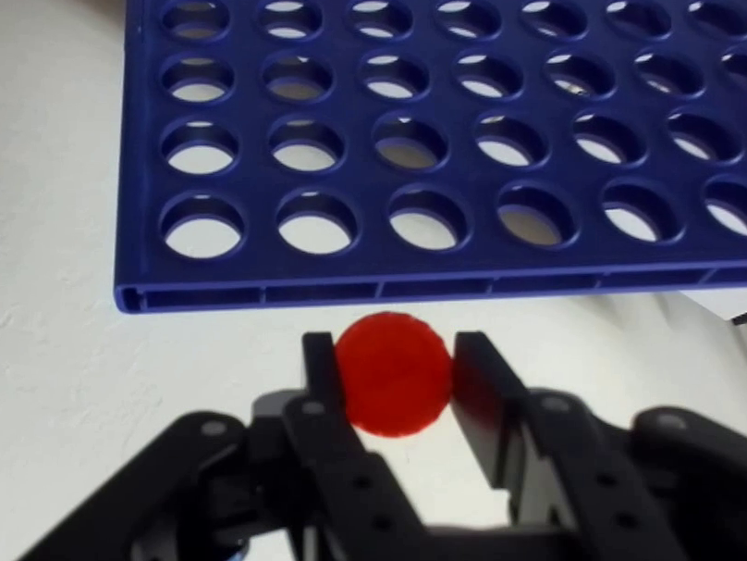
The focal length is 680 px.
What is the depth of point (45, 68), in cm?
35.5
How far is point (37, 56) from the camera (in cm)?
35.5
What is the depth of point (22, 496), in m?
0.255
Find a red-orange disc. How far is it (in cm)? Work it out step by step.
Position in the image: (393, 380)
Endpoints: (385, 312), (408, 435)
Apparent size = sqrt((408 - 385)^2 + (435 - 312)^2) = 125 px
True size: about 3.0 cm
Depth = focal length * true size / apparent size = 680 * 3.0 / 125 = 16.3 cm
